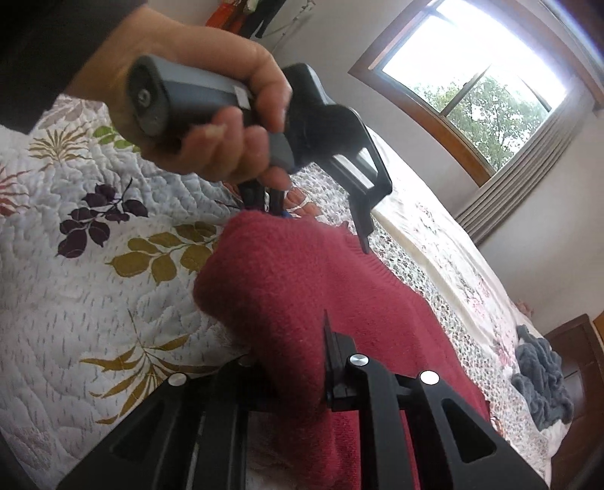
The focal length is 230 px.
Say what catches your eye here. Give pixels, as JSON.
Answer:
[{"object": "white quilt", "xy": [76, 301]}]

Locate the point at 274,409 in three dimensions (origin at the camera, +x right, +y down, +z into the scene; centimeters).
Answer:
(-1.0, 5.3, 6.8)

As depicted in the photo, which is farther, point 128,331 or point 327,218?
point 327,218

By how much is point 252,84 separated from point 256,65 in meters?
0.013

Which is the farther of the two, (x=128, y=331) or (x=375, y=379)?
(x=128, y=331)

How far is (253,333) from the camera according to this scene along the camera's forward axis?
0.070 metres

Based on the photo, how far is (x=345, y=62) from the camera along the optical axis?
4.790ft

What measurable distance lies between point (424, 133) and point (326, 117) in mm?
1766

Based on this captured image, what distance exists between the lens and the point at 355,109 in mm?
1609

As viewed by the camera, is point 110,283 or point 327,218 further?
point 327,218

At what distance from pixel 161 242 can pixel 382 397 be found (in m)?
0.161

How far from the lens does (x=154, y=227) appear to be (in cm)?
15.0

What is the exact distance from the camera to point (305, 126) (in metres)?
0.146

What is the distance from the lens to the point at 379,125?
155.8cm

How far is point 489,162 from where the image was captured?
125.0 centimetres

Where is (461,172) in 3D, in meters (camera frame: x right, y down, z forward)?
(1.185, -0.632, 1.344)

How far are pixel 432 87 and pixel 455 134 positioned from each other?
0.458 metres

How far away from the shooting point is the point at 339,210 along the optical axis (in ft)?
1.262
